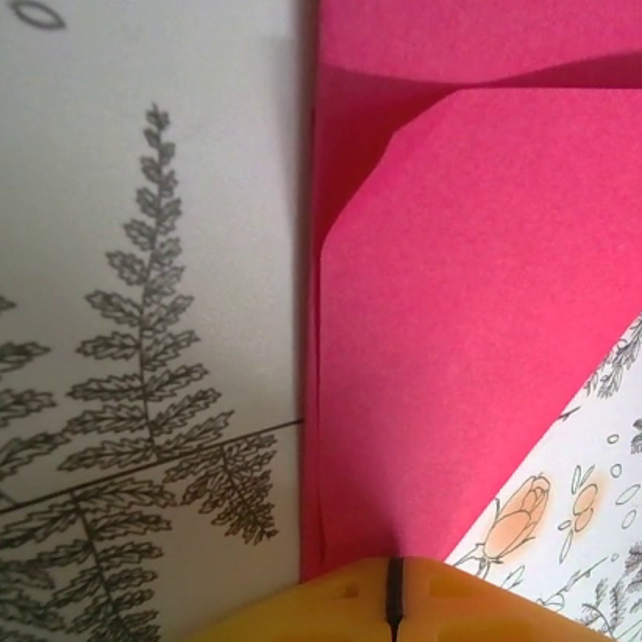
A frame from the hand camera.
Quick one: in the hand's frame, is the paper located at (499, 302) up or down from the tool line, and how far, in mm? up: 43
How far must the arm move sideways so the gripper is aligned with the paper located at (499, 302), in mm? right: 15
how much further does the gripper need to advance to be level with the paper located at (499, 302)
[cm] 1
